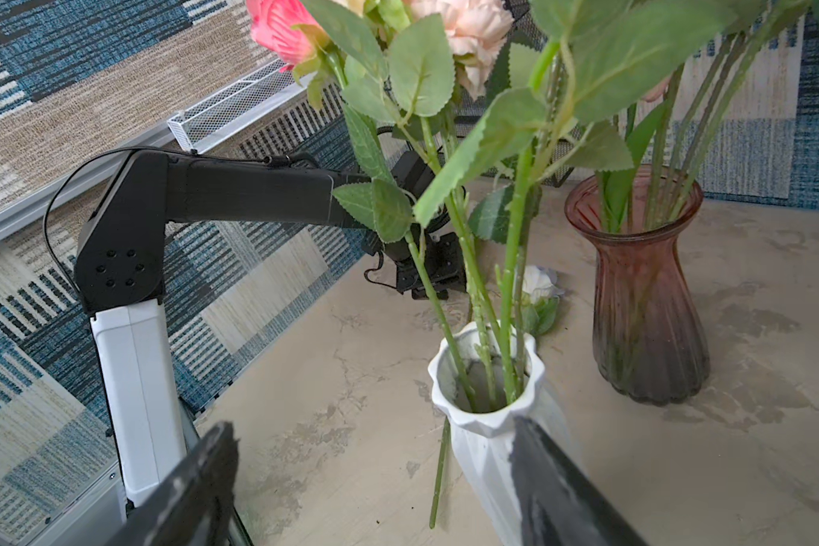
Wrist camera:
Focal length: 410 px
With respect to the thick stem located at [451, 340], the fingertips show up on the left side of the frame.
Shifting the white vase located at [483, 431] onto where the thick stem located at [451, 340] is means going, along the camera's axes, 1.0 cm left, 3.6 cm up and 4.2 cm forward.
